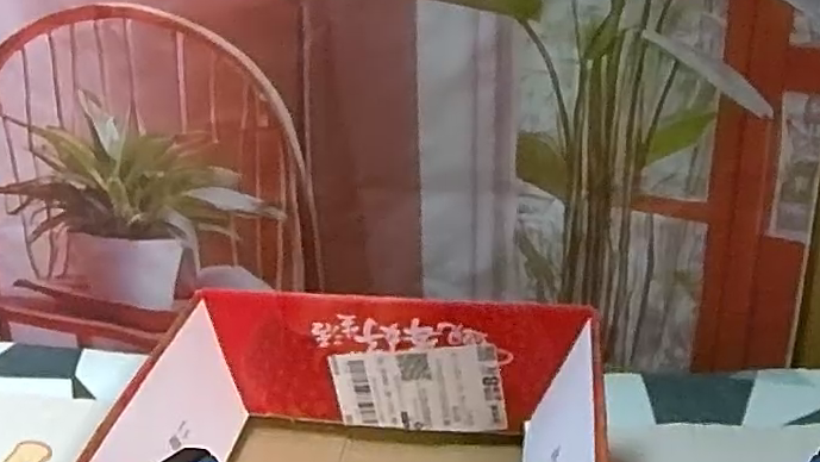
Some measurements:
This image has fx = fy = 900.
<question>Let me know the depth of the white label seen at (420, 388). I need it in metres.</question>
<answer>0.676 metres</answer>
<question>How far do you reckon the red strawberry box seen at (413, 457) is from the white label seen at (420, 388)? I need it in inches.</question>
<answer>2.1 inches</answer>
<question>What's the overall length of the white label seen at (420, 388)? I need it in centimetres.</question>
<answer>12.9 centimetres</answer>
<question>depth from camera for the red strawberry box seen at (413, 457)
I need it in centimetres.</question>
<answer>67.4 centimetres</answer>
